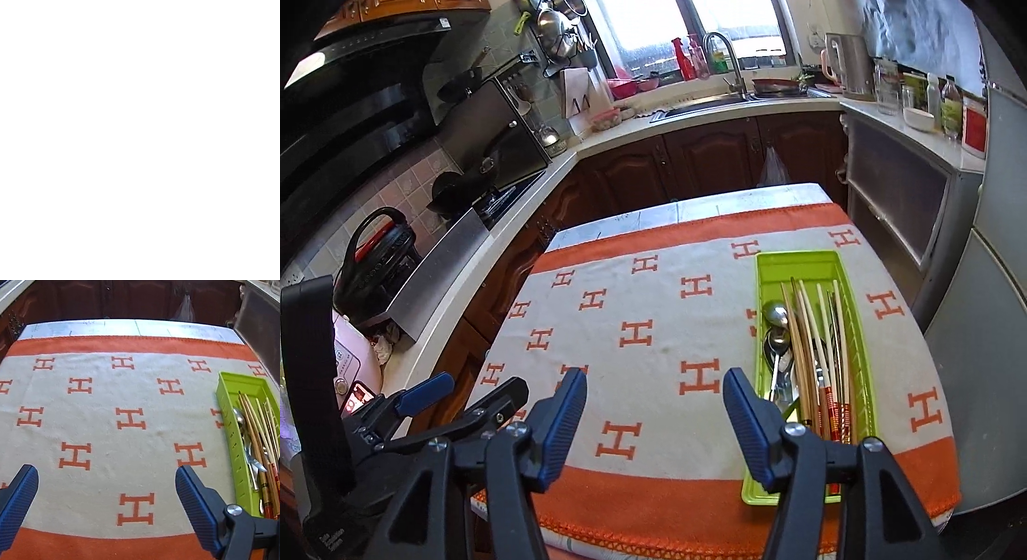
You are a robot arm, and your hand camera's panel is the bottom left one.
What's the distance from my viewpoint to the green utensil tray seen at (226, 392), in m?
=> 0.348 m or so.
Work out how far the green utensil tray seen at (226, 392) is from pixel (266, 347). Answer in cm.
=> About 74.4 cm apart.
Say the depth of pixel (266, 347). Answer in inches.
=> I'd estimate 33.4 in.
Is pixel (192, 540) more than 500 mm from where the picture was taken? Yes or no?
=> no
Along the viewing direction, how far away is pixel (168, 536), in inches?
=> About 9.6 in from the camera.
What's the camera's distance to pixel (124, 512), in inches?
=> Around 10.2 in.
